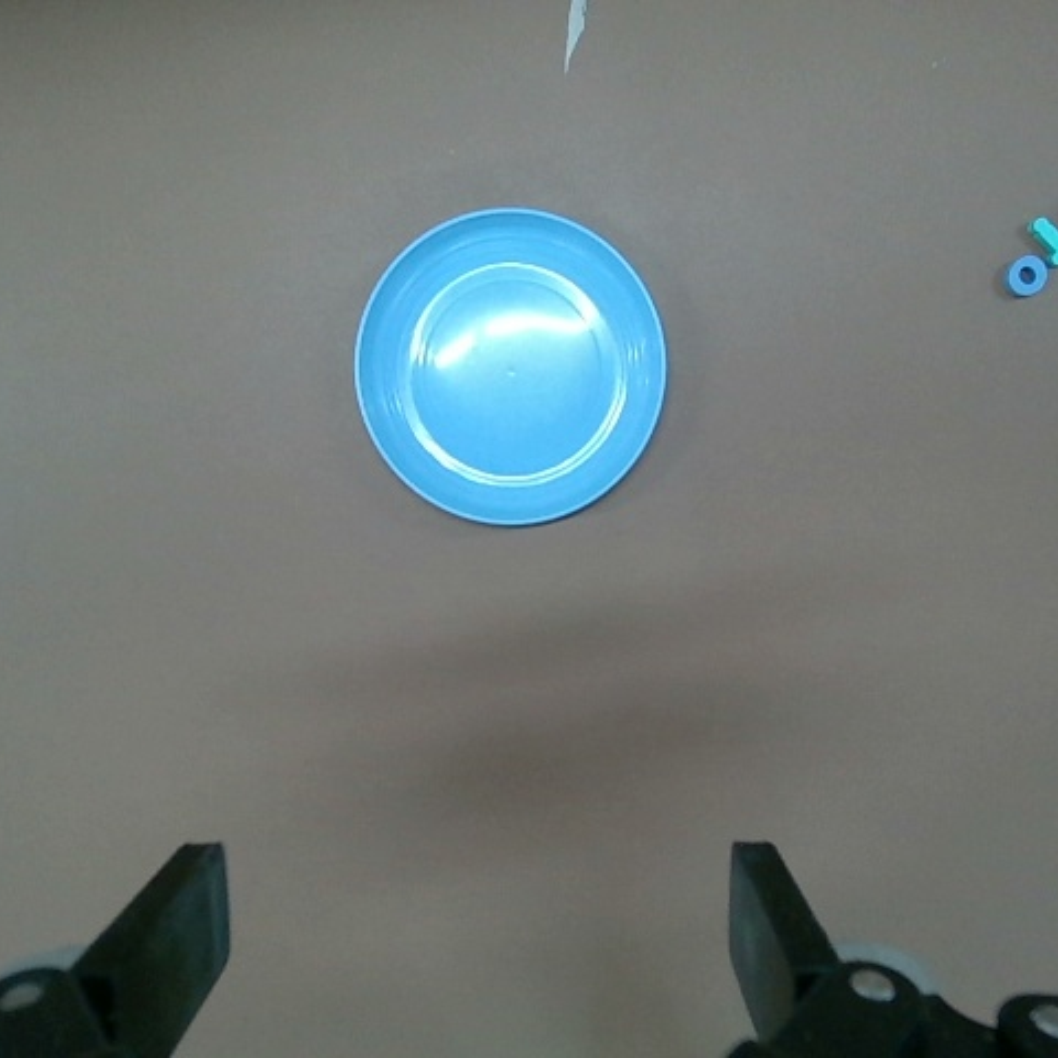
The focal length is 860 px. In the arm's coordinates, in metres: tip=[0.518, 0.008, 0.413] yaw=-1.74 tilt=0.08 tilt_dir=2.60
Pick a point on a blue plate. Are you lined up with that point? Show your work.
Blue plate: at (512, 342)
Spot straight below the gripper: (538, 531)
Gap right in the picture ~ -0.014 m
Gap up in the picture ~ 0.123 m
Picture right, in the arm's axes = (cos(yaw), sin(yaw)) = (cos(-1.74), sin(-1.74)) = (-0.168, -0.986)
Picture up, in the arm's axes = (-sin(yaw), cos(yaw)) = (0.986, -0.168)
Move = gap right * picture right + gap up * picture up = -0.014 * (-0.168, -0.986) + 0.123 * (0.986, -0.168) = (0.124, -0.007) m
Target = tip + move = (0.518, 0.008) + (0.124, -0.007) = (0.642, 0.001) m
Length of the move = sqrt(0.124**2 + (-0.007)**2) = 0.124 m
Lined up (within 0.02 m)? 0.124 >= 0.02, so no
